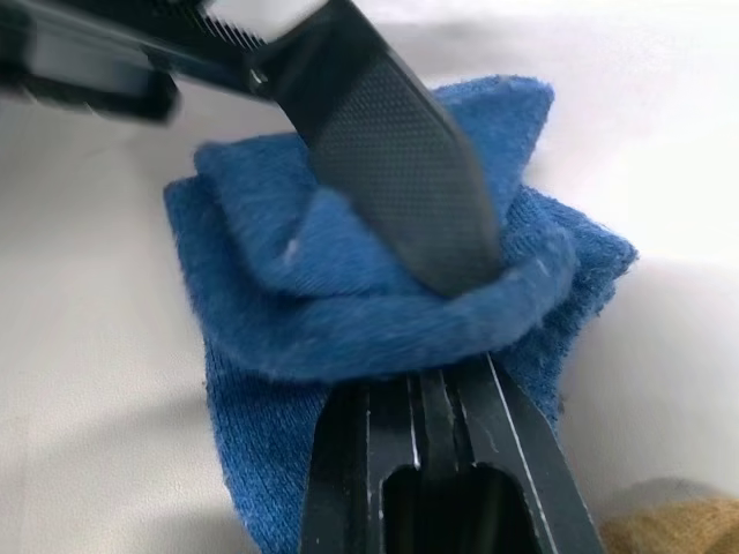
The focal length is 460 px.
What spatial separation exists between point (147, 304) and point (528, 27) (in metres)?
0.16

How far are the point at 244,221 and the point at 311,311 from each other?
21mm

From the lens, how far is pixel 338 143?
82 mm

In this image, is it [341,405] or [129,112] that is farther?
[129,112]

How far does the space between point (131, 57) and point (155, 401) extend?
2.75 inches

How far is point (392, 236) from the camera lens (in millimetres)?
75

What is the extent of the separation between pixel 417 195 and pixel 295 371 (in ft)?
0.11

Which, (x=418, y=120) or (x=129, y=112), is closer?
(x=418, y=120)

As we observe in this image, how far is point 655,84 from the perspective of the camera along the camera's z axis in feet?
0.49

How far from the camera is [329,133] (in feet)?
0.28

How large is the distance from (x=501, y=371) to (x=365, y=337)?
21mm

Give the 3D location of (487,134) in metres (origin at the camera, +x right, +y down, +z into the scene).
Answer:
(0.024, -0.027, 0.088)

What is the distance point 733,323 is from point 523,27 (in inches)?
4.75

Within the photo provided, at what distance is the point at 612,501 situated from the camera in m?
0.09

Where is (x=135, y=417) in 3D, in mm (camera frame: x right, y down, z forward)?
(-48, 30, 95)

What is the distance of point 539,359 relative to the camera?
81 millimetres

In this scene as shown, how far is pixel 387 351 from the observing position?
65 mm

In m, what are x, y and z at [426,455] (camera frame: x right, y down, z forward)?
(0.008, 0.023, 0.059)

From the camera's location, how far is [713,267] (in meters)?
0.11

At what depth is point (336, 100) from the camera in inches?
3.45

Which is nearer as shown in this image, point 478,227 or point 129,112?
point 478,227
